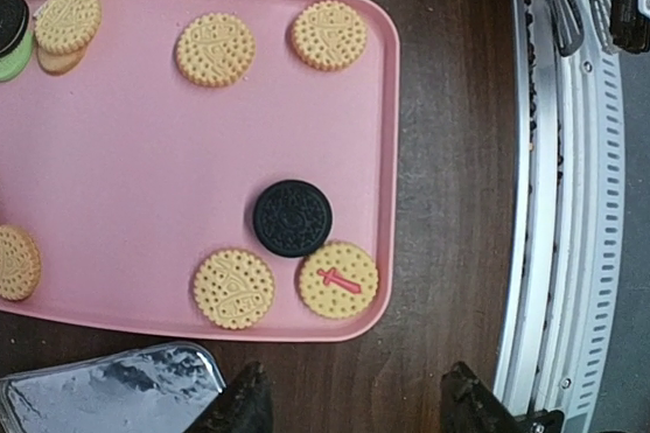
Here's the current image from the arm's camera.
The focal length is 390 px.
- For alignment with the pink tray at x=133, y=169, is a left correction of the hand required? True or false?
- true
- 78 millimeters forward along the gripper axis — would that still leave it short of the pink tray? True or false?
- true
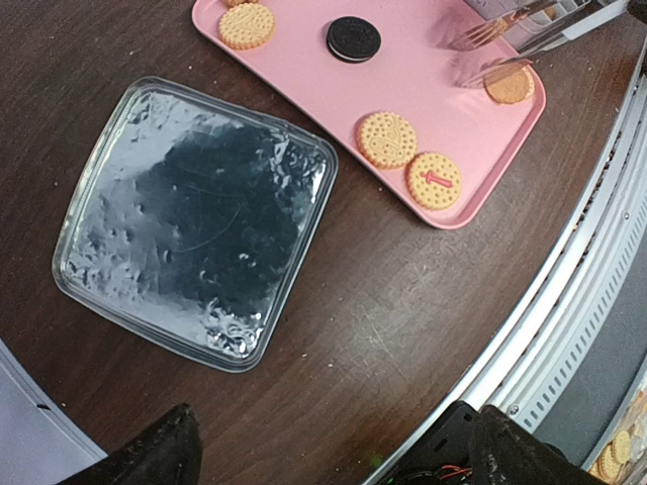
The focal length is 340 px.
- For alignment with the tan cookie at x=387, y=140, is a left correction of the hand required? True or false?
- false
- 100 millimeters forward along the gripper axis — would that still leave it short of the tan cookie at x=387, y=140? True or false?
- true
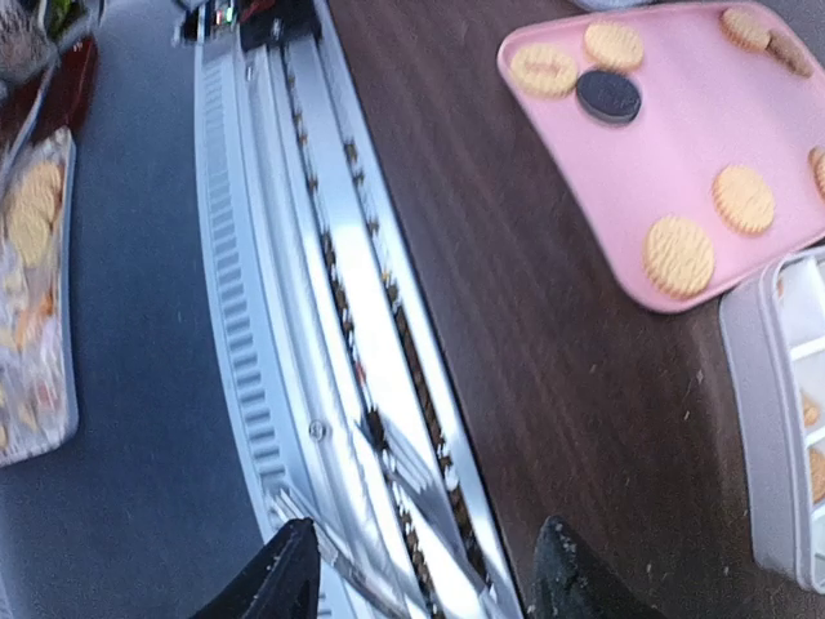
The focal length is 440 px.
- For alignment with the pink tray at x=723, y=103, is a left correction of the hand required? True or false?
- false
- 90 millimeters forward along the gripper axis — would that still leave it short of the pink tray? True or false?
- true
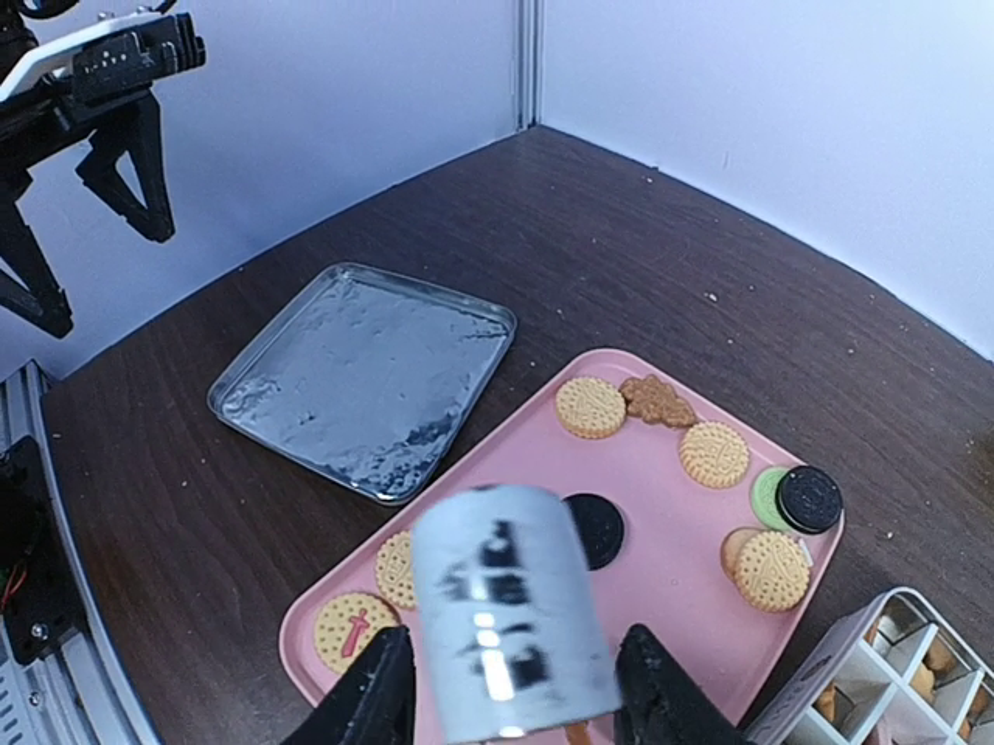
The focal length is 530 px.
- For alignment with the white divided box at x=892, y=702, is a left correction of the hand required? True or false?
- false
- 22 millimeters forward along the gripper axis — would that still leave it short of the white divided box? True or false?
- true
